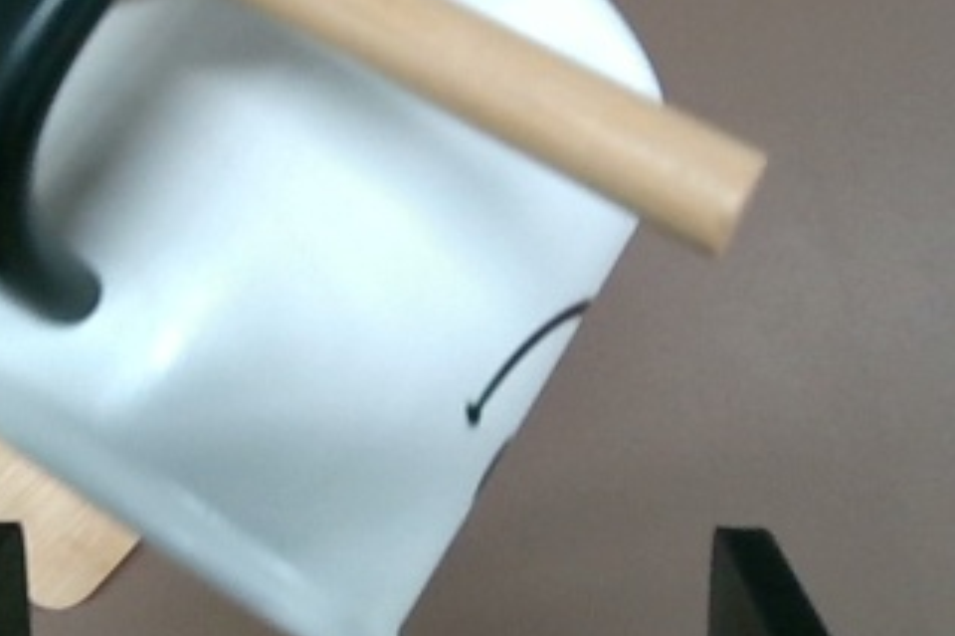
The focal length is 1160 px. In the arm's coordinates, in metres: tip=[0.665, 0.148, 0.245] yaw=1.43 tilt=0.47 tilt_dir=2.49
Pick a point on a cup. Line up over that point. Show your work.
Cup: pixel (344, 291)
Where the gripper would land: (369, 590)
Error right in the picture: about -0.011 m
Error up in the picture: about 0.034 m
Picture right, in the arm's axes = (cos(yaw), sin(yaw)) = (cos(1.43), sin(1.43)) = (0.140, 0.990)
Picture up, in the arm's axes = (-sin(yaw), cos(yaw)) = (-0.990, 0.140)
Move = error right * picture right + error up * picture up = -0.011 * (0.140, 0.990) + 0.034 * (-0.990, 0.140) = (-0.035, -0.006) m
Goal = tip + move = (0.665, 0.148) + (-0.035, -0.006) = (0.630, 0.142) m
Length of the move = sqrt((-0.035)^2 + (-0.006)^2) = 0.036 m
Lined up already (within 0.02 m)? 0.036 >= 0.02, so no
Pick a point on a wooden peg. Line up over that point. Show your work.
Wooden peg: pixel (461, 70)
Where the gripper would land: (369, 590)
Error right in the picture: about -0.006 m, after correcting for the viewing angle (in raw pixels, the point is right of the landing spot)
Error up in the picture: about 0.046 m
Picture right, in the arm's axes = (cos(yaw), sin(yaw)) = (cos(1.43), sin(1.43)) = (0.140, 0.990)
Picture up, in the arm's axes = (-sin(yaw), cos(yaw)) = (-0.990, 0.140)
Move = error right * picture right + error up * picture up = -0.006 * (0.140, 0.990) + 0.046 * (-0.990, 0.140) = (-0.046, 0.001) m
Goal = tip + move = (0.665, 0.148) + (-0.046, 0.001) = (0.619, 0.149) m
Length of the move = sqrt((-0.046)^2 + 0.001^2) = 0.046 m
Lined up already (within 0.02 m)? 0.046 >= 0.02, so no
